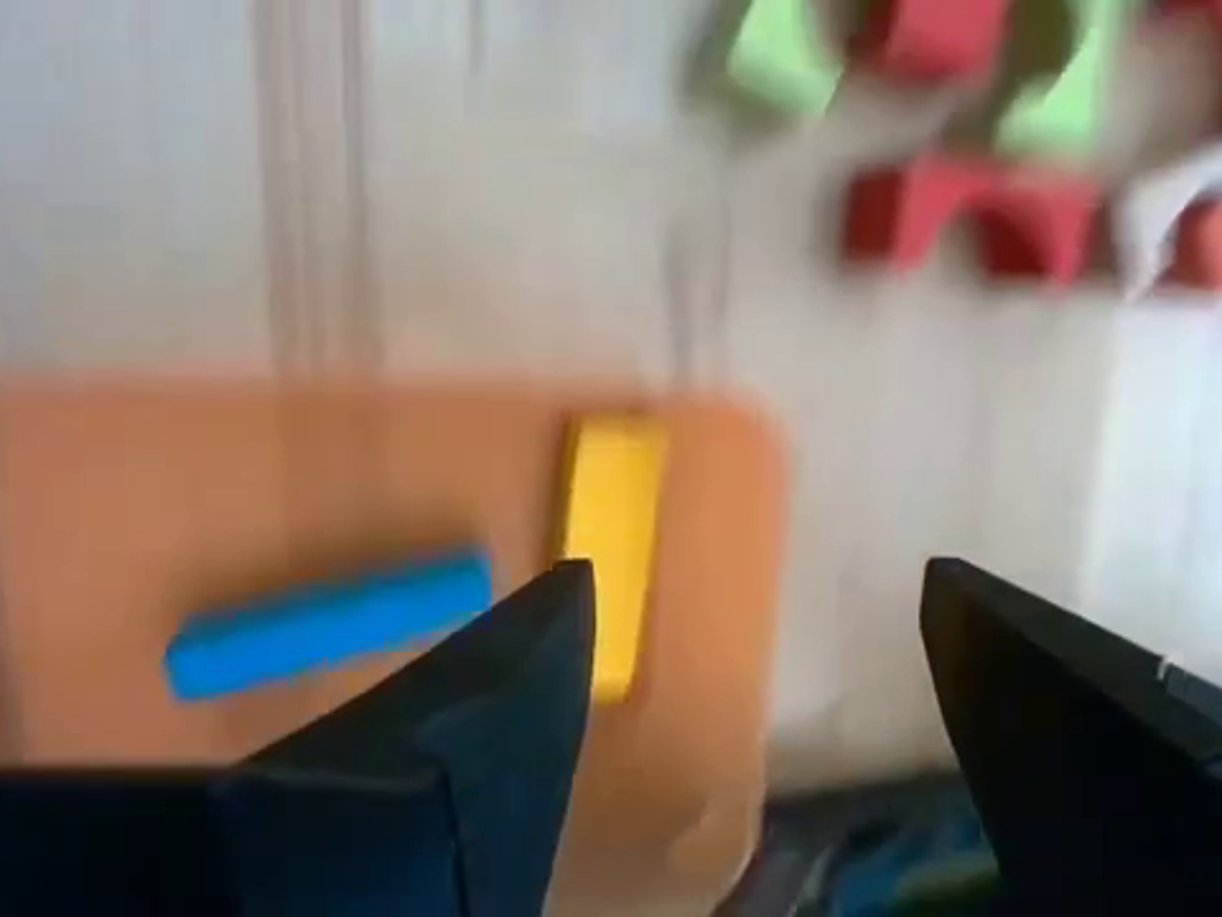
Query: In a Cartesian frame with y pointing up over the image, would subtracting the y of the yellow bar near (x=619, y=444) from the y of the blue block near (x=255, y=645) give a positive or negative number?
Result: Negative
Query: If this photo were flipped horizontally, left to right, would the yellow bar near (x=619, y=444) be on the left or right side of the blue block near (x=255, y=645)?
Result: Left
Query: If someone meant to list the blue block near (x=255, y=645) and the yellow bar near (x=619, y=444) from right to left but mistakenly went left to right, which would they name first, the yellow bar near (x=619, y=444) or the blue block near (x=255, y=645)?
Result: The blue block
